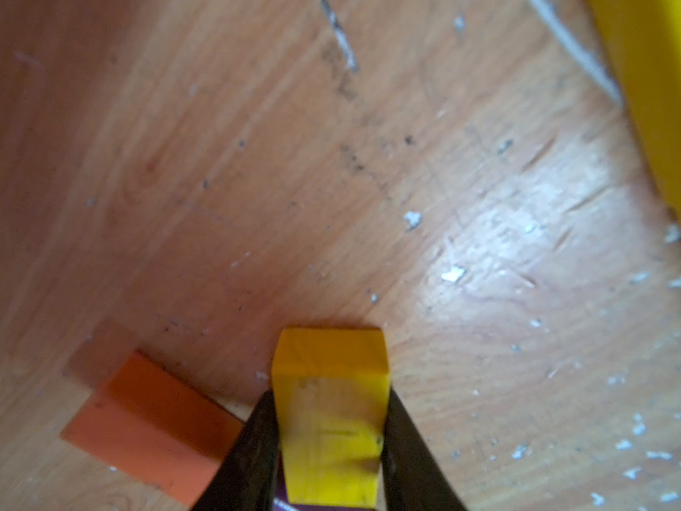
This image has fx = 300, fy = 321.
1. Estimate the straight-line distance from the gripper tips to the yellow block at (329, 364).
Approx. 32 mm
